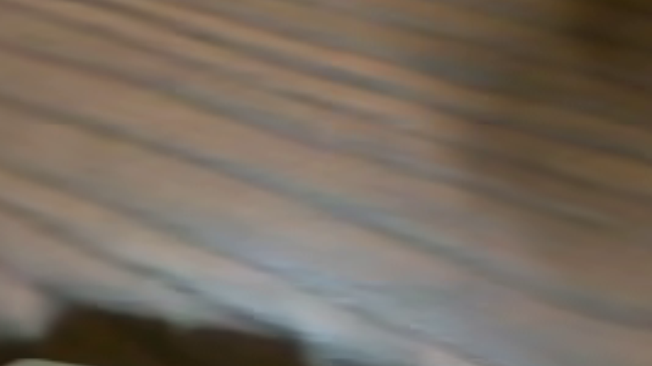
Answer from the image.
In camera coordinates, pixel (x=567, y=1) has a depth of 6.1 in.
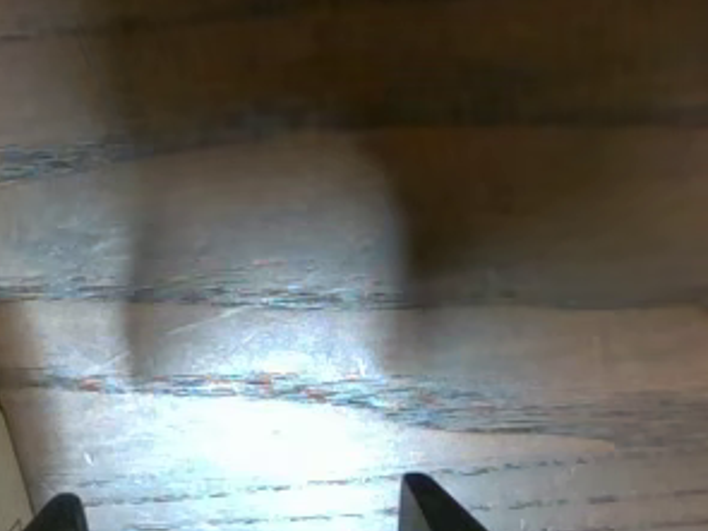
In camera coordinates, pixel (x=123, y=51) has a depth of 3.6 in.
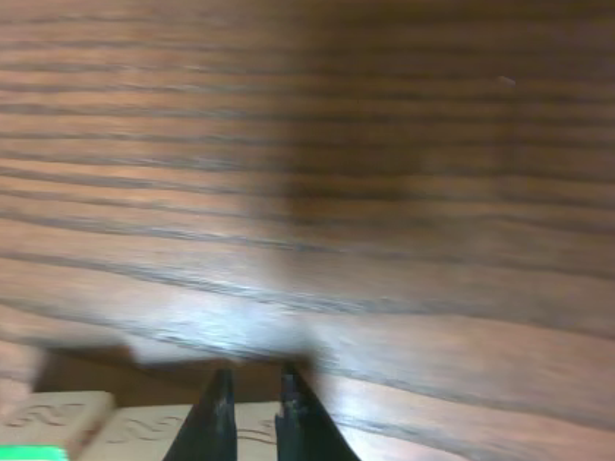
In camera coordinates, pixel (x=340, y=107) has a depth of 5.1 in.
